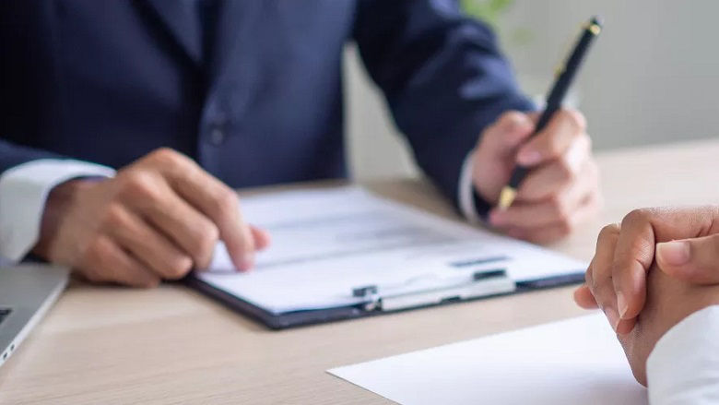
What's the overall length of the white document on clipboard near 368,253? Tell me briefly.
Probably 269 millimeters.
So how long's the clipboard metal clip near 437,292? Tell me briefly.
Roughly 105 millimeters.
